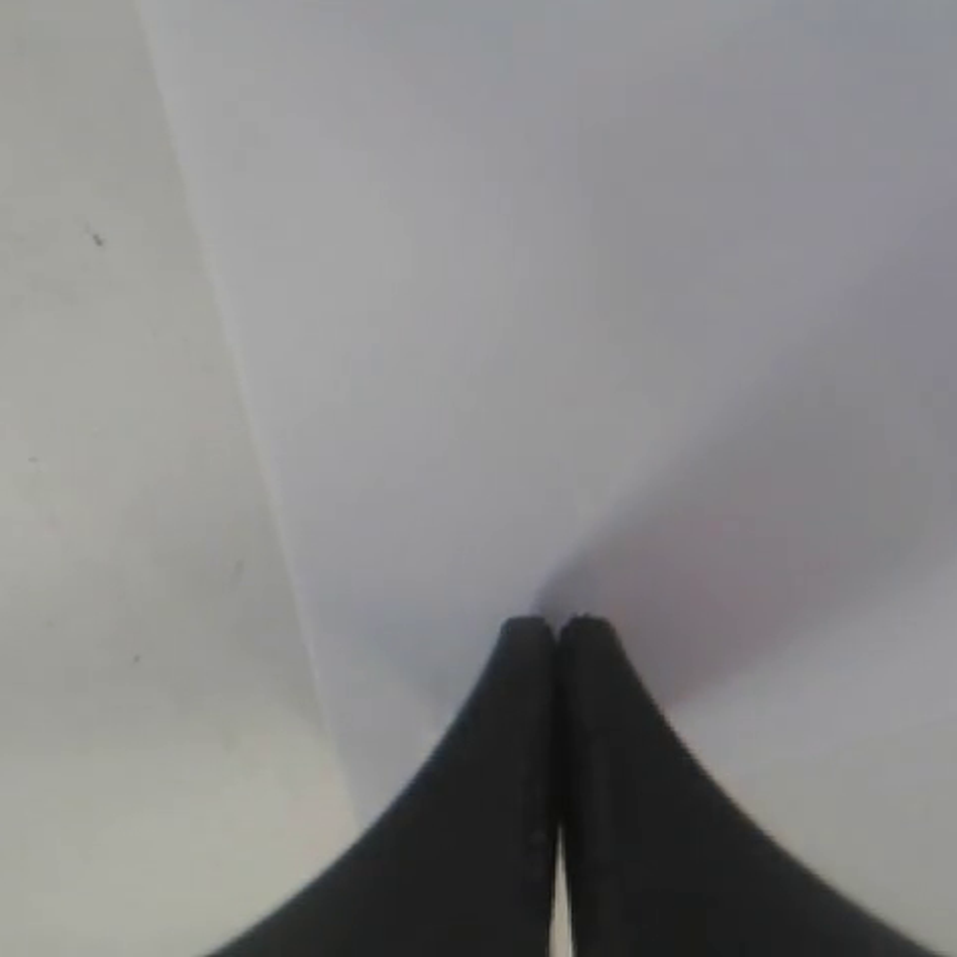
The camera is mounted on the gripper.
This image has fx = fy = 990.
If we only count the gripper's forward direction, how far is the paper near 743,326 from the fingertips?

2.0 cm.

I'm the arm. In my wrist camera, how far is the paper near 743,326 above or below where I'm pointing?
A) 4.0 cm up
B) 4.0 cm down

A

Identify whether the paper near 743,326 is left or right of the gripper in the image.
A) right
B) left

A

